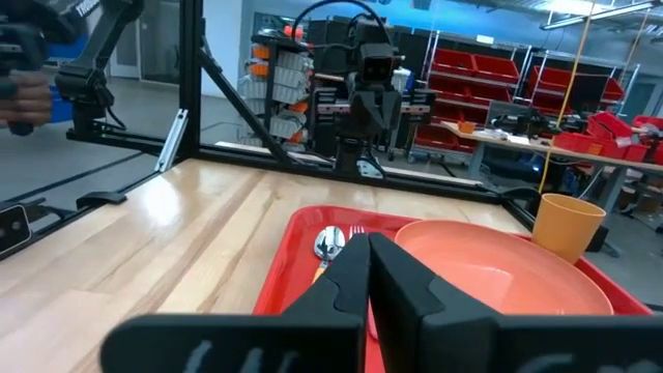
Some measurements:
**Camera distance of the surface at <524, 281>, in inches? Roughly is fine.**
18 in

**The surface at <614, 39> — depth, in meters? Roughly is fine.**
4.52 m

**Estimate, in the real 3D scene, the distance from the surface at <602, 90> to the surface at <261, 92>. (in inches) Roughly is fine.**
130 in

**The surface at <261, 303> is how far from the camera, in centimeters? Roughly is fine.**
30 cm

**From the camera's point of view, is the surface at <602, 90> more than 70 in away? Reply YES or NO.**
YES

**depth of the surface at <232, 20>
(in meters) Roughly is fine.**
4.60 m

